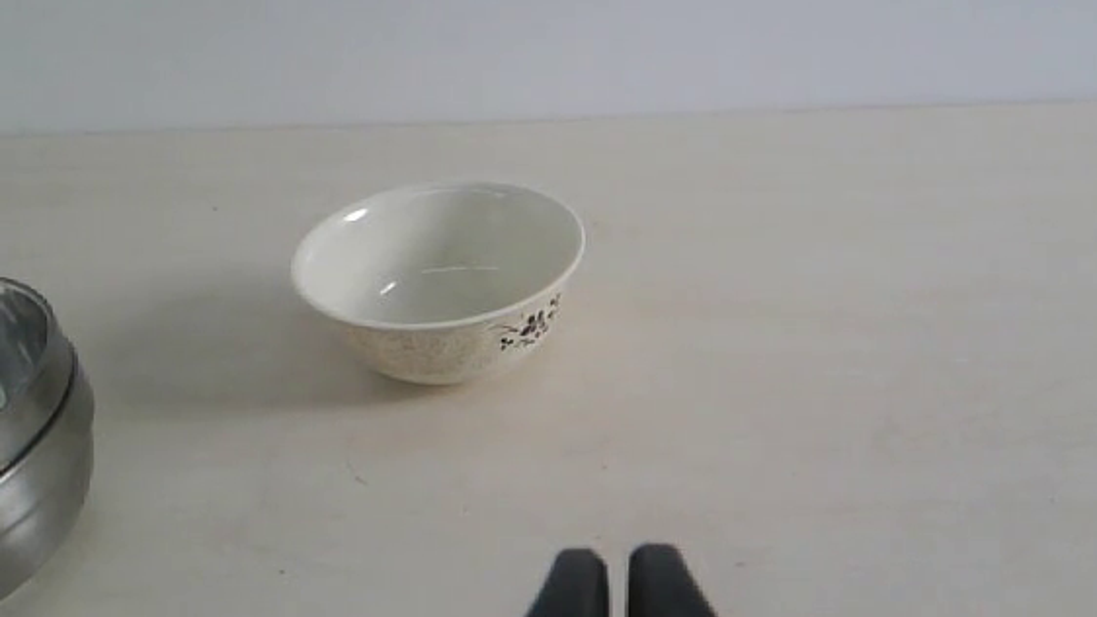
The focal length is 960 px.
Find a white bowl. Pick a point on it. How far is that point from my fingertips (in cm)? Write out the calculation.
Where the fingertips would meet: at (617, 614), depth: about 12.0 cm
White bowl: at (440, 280), depth: about 47.2 cm
Forward = object depth - fingertip depth = 47.2 - 12.0 = 35.2 cm
Right of the fingertips: about -8.9 cm
Down from the fingertips: about -7.1 cm
Total distance = sqrt(forward^2 + right^2 + down^2) = sqrt(35.2^2 + (-8.9)^2 + (-7.1)^2) = 37.0 cm
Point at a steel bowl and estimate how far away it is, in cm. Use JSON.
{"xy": [36, 354], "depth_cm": 32.1}
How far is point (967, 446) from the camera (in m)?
0.388
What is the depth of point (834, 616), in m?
0.322
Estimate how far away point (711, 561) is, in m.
0.341
